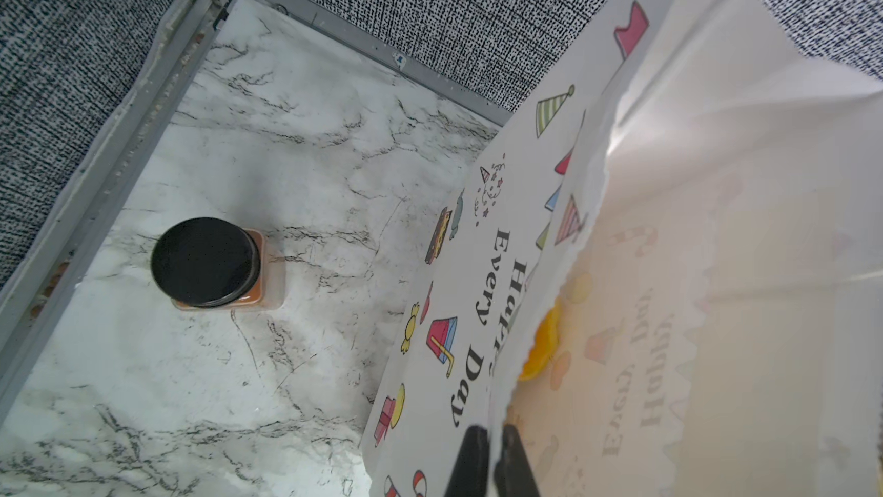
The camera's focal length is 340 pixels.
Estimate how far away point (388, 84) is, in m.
0.337
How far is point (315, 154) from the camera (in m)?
0.300
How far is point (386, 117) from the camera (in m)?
0.331
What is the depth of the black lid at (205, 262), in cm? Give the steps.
True size ~ 4.2 cm
Edge pixels: (205, 217), (205, 306)
Apparent size = 306 - 217 = 89 px
Distance from the camera = focal length * true size / apparent size = 340 * 4.2 / 89 = 16.0 cm
